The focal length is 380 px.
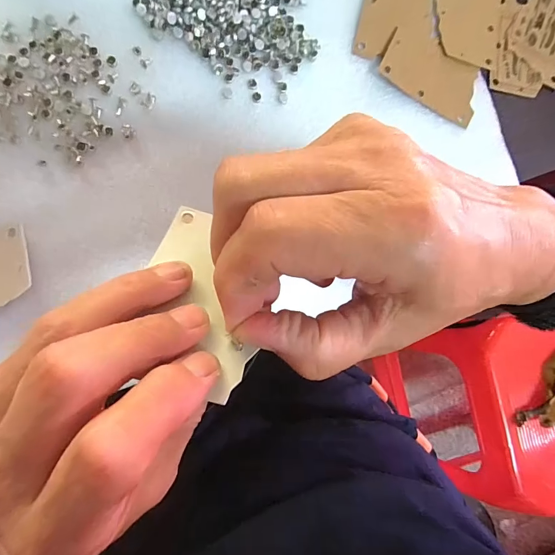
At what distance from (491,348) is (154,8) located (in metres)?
0.59

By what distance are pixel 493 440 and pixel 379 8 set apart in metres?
0.61

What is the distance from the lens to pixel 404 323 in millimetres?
129

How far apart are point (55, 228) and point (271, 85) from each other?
0.579 feet

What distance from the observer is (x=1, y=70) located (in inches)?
10.07

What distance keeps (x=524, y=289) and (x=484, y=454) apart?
0.60 m

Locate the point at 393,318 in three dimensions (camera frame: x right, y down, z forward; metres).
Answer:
(0.039, 0.014, 0.127)

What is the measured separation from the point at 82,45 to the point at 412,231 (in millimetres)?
271

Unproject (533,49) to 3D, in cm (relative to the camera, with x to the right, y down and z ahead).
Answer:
(20.4, -18.0, 32.7)

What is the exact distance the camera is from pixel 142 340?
0.388 feet

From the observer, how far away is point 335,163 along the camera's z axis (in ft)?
0.37

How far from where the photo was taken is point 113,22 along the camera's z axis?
272 mm

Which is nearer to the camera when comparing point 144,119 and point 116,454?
point 116,454

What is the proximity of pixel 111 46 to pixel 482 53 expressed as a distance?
0.27 meters

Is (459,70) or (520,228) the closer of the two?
(520,228)

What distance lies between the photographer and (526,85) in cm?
32.3

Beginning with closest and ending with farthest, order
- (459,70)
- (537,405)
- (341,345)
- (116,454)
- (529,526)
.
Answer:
(116,454)
(341,345)
(459,70)
(537,405)
(529,526)

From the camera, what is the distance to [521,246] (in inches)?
5.35

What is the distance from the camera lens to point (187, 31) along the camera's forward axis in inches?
10.89

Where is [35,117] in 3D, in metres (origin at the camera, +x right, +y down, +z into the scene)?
(-0.156, -0.101, 0.255)

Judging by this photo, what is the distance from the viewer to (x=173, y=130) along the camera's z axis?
0.887ft

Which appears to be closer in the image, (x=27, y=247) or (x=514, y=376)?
(x=27, y=247)

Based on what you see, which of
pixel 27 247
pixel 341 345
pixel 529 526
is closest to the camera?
pixel 341 345
